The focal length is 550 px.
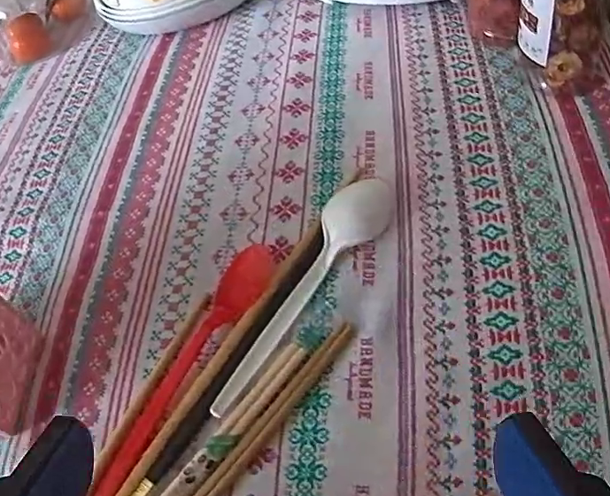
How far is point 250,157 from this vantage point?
34.2 centimetres

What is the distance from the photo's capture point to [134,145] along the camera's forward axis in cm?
36.9

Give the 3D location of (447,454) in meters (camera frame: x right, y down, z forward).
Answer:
(0.062, 0.089, 0.219)

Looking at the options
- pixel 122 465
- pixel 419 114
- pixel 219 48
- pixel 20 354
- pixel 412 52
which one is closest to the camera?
pixel 122 465

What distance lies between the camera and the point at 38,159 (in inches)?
15.03

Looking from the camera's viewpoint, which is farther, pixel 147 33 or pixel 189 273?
pixel 147 33

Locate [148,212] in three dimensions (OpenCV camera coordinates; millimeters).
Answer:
(-98, -23, 332)

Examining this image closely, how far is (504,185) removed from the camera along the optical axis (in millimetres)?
296

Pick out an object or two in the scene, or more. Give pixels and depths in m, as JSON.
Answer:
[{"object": "tablecloth", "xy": [469, 213], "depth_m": 0.289}, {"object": "red spoon", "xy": [243, 283], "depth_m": 0.281}, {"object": "white spoon", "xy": [319, 269], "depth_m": 0.282}]

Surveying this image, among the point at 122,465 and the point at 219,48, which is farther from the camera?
the point at 219,48

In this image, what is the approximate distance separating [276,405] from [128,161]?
208 mm

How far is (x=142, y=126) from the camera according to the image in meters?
0.38

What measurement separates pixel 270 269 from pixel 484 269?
0.363 feet

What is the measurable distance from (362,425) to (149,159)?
0.23 metres

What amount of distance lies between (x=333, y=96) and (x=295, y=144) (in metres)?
0.05

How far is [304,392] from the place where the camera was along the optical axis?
0.25 m

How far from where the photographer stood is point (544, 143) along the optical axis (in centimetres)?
30.7

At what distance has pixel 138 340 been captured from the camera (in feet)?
0.92
